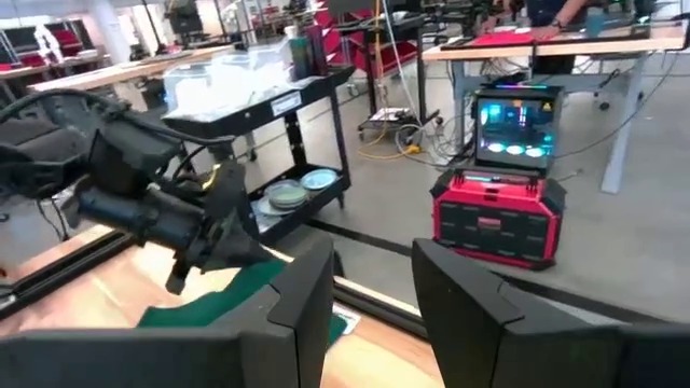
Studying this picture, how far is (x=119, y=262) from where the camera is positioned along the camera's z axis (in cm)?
69.1

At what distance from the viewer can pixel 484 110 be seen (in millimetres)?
2359

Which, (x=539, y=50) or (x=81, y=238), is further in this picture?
(x=539, y=50)

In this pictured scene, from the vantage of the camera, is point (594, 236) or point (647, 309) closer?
point (647, 309)

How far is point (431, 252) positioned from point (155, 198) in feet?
1.156

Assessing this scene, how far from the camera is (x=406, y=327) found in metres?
0.446

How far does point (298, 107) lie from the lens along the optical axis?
5.789ft

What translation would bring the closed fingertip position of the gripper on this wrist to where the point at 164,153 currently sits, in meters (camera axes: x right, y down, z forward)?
(-0.178, -0.057, 0.219)

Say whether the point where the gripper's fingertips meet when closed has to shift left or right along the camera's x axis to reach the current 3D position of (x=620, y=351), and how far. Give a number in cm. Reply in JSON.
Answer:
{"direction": "right", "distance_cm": 1.9}

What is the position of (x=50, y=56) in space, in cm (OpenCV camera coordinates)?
(-376.7, -177.5, 447.2)

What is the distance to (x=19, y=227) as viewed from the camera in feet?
8.875

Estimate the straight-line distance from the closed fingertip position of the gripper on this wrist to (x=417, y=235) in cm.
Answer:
188.6

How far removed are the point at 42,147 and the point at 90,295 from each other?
1.299ft

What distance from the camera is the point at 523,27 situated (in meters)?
2.295

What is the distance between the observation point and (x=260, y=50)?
159.4cm

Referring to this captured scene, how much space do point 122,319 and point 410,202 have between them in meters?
1.884

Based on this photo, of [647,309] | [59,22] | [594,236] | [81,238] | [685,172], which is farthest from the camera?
[59,22]

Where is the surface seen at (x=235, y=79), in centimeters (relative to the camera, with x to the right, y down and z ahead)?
(-48.9, -52.7, 160.0)

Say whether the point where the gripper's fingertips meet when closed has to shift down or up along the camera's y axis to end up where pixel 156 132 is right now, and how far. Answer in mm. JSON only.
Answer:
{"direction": "up", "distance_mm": 79}

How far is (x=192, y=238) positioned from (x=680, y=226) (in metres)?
2.224

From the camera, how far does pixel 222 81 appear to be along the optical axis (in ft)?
5.230

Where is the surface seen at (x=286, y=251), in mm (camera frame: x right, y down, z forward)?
(-321, 327, 2001)

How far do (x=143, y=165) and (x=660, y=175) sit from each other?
2748 mm

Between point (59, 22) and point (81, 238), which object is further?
point (59, 22)

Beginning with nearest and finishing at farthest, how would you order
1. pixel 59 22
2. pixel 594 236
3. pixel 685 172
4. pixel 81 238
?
pixel 81 238
pixel 594 236
pixel 685 172
pixel 59 22

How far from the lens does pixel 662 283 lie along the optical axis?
4.623ft

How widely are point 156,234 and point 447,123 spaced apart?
331.9 cm
